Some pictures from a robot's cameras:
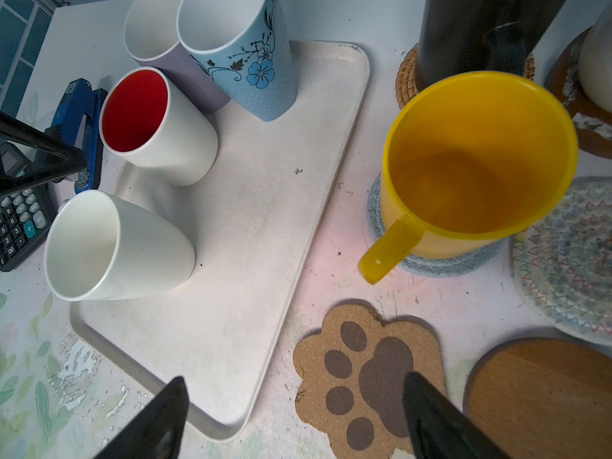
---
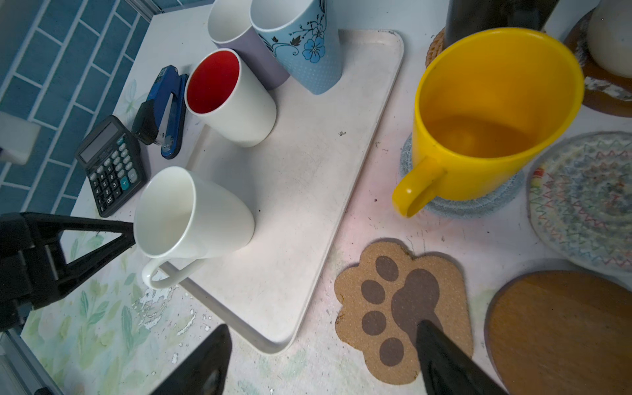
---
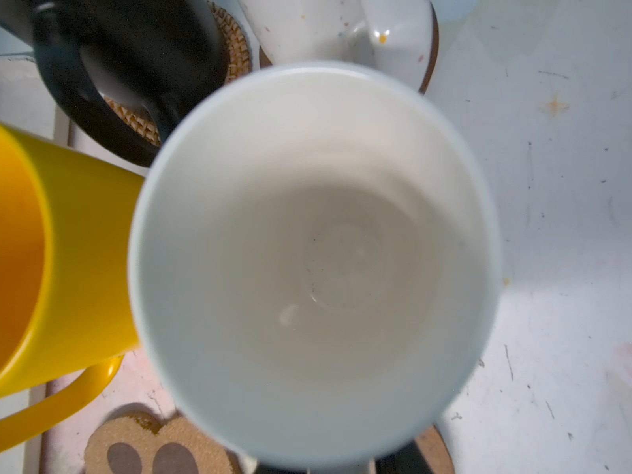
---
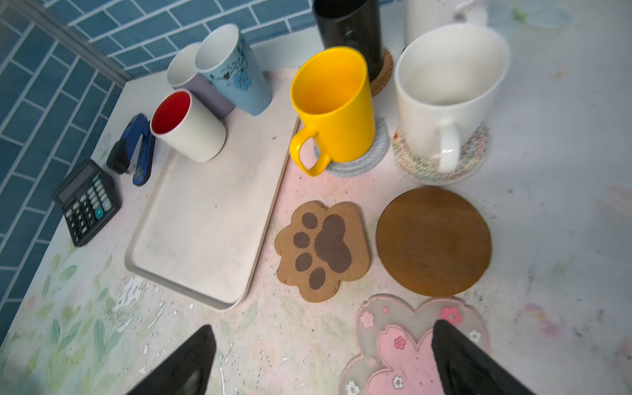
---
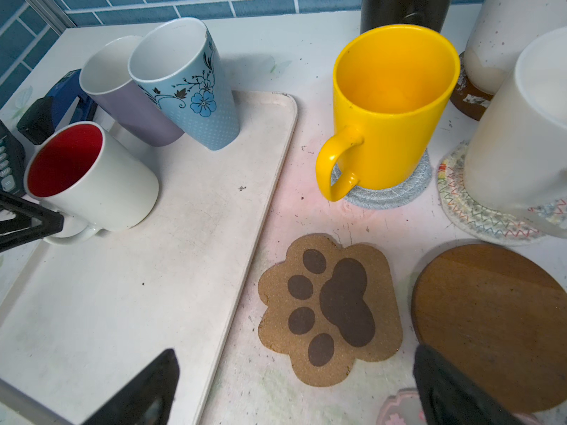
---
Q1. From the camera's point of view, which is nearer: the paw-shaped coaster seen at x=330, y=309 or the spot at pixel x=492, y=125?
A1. The spot at pixel x=492, y=125

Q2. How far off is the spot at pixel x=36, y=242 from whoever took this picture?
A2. Roughly 323 millimeters

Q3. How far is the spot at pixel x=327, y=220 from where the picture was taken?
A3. Roughly 243 millimeters

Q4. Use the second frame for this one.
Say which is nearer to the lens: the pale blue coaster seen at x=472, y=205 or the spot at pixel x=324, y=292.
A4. The pale blue coaster seen at x=472, y=205

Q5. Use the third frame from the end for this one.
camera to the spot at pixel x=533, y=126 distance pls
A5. Roughly 153 millimeters

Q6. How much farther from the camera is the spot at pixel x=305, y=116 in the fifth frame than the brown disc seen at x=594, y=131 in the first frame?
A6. 102 millimeters

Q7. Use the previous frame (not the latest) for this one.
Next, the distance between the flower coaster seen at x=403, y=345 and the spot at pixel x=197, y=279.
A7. Roughly 287 millimeters

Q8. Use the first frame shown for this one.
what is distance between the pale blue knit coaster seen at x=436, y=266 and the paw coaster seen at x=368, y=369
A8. Roughly 97 millimeters

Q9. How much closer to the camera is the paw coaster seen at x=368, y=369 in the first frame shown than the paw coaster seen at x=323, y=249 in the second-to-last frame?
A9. 63 millimeters

